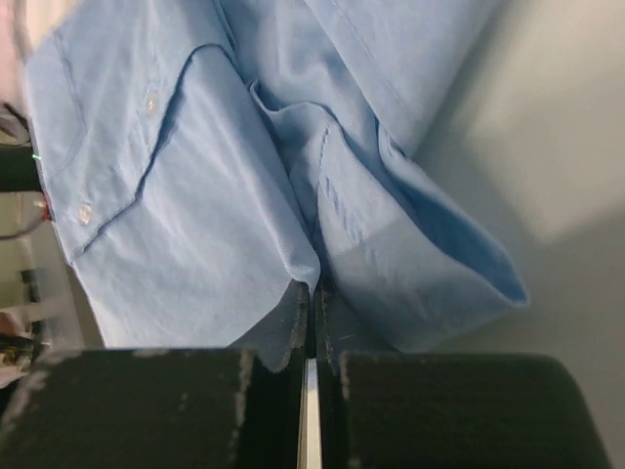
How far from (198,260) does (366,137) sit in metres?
0.108

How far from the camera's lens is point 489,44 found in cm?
10.3

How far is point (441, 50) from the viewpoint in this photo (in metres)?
0.104

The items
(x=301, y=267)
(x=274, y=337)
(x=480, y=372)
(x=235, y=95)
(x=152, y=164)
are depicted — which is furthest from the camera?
(x=152, y=164)

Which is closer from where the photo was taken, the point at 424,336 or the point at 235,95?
the point at 424,336

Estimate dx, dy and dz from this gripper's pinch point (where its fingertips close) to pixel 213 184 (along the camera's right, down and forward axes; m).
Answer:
(-0.045, -0.039, 0.026)

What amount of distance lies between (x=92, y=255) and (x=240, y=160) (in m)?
0.148

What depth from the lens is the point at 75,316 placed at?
1.792ft

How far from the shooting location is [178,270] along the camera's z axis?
202 millimetres

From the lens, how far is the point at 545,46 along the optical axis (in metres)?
0.093

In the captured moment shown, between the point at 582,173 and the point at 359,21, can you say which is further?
the point at 359,21

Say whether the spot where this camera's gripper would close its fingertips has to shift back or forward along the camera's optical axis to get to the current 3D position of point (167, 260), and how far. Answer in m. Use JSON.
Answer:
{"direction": "forward", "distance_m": 0.058}

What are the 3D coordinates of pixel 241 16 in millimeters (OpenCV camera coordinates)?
(-31, -93, 165)

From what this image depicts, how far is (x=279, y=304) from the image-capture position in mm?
108

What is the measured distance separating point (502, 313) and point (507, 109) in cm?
5.4

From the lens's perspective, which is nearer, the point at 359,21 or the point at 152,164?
the point at 359,21

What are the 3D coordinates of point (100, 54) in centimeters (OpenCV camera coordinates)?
(-13.1, -10.9, 23.4)

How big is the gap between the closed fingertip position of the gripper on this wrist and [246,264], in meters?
0.031

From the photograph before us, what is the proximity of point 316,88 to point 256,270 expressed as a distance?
0.247 ft

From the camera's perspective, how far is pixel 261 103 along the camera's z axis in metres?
0.157

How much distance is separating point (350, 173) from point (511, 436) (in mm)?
100

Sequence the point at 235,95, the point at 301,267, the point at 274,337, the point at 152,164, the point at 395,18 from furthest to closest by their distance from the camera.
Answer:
the point at 152,164 → the point at 235,95 → the point at 301,267 → the point at 395,18 → the point at 274,337

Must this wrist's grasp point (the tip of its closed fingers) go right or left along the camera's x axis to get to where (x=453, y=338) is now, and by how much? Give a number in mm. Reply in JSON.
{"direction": "right", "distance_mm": 46}

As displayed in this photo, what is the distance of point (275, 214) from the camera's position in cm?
14.3

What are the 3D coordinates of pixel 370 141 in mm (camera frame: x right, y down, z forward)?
(18, -29, 122)

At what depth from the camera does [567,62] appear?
0.090 metres
